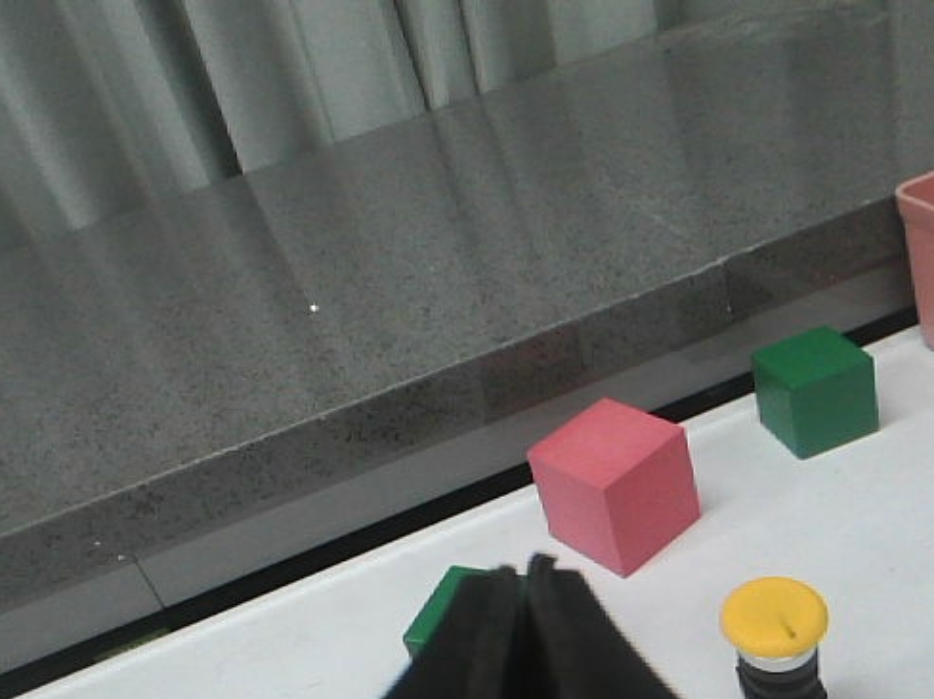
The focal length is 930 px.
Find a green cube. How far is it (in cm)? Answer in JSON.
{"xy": [816, 400], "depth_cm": 50.3}
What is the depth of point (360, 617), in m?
0.51
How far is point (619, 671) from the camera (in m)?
0.09
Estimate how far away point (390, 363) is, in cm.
53.8
